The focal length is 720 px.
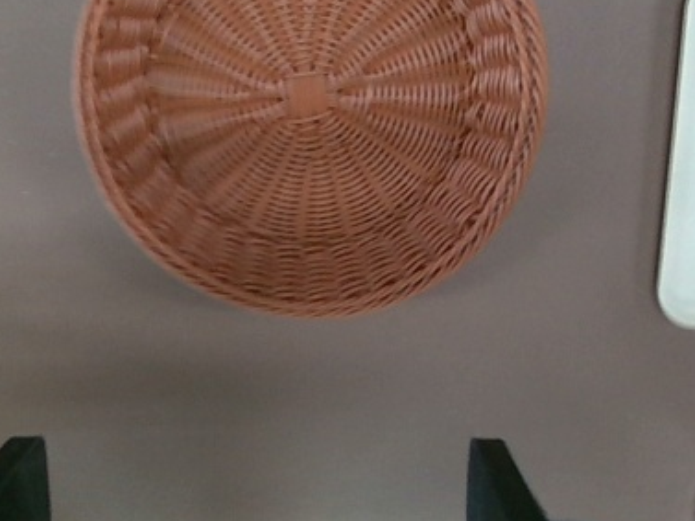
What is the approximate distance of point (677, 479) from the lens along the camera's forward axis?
0.62m

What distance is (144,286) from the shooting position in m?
0.54

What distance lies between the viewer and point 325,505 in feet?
2.03

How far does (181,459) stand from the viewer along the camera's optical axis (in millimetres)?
598

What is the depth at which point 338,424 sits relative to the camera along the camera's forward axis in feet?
1.93

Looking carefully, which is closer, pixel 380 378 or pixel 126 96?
pixel 126 96

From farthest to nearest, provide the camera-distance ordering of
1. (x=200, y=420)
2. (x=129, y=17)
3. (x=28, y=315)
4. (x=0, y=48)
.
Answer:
(x=200, y=420) → (x=28, y=315) → (x=0, y=48) → (x=129, y=17)

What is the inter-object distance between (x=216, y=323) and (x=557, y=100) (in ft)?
0.98

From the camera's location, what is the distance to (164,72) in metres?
0.47

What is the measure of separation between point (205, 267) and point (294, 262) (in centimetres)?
6.4

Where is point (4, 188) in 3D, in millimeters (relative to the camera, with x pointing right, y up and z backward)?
(-251, 53, -509)

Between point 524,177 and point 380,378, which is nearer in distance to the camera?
point 524,177

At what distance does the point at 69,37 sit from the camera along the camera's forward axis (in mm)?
471

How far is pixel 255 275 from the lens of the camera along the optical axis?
0.50 metres

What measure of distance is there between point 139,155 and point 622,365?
399mm

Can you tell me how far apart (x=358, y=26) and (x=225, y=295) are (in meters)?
0.20

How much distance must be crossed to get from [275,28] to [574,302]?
0.30 m

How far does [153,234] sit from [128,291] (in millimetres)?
90

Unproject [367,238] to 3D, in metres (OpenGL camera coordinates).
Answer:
(0.014, 0.016, -0.514)

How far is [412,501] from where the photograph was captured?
0.62 metres

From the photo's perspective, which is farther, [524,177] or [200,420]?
[200,420]

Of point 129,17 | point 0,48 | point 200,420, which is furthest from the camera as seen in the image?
point 200,420

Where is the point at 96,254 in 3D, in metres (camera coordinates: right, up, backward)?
(-0.189, 0.004, -0.529)
